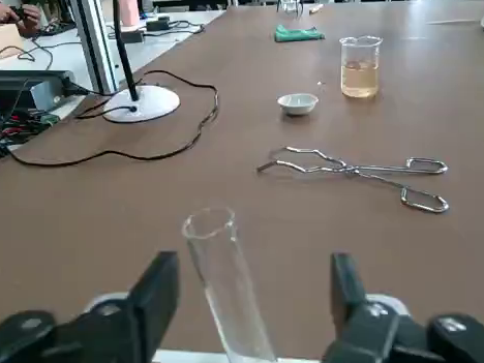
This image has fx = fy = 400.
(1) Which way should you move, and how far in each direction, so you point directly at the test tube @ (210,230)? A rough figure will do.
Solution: left: 1 centimetre, up: 2 centimetres
